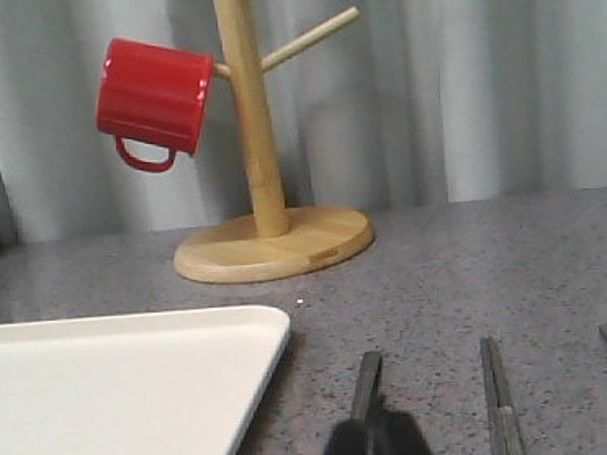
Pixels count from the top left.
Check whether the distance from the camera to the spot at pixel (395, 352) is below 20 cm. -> no
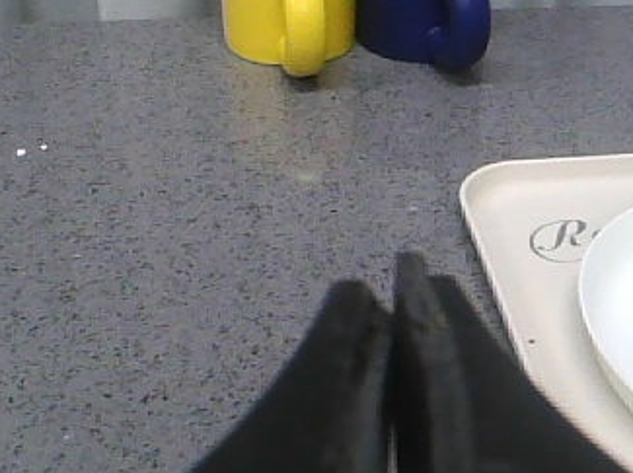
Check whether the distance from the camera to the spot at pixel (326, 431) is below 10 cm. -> yes
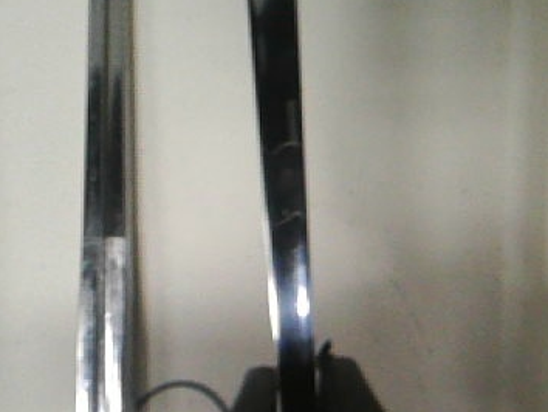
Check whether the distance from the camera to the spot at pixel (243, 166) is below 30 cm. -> yes
